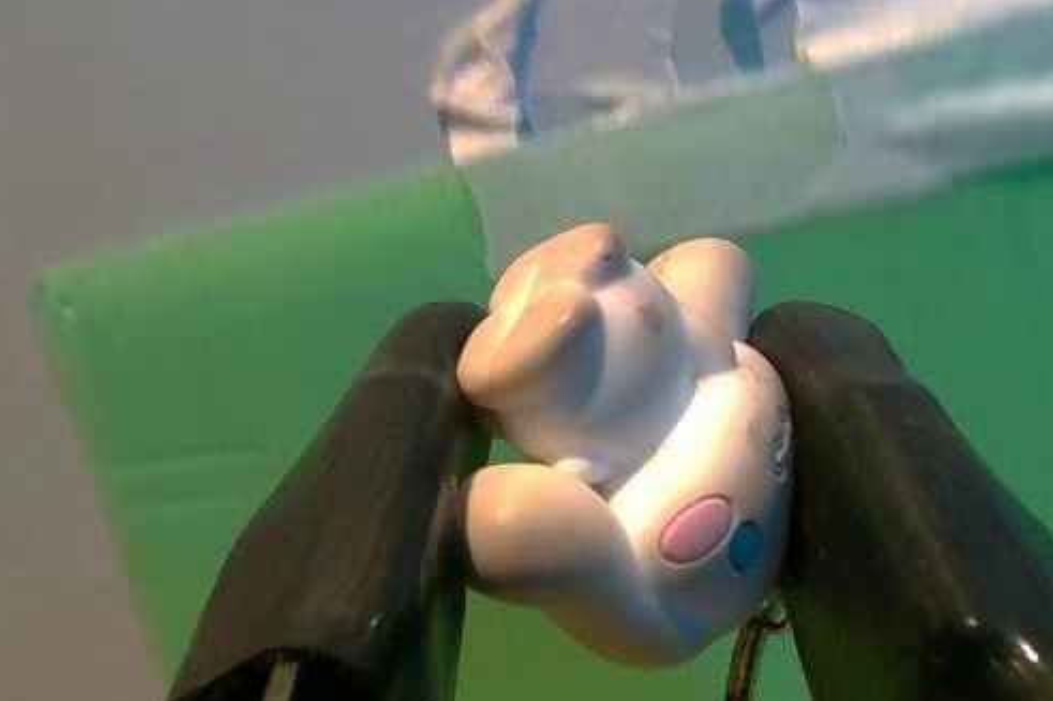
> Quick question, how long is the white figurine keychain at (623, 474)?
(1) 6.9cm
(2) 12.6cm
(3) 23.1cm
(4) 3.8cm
(4)
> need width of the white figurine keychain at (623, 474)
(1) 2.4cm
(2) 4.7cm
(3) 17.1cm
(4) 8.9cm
(1)
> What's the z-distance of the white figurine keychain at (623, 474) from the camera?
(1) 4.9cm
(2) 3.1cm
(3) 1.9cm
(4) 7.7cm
(4)
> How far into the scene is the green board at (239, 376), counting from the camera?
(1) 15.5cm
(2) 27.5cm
(1)
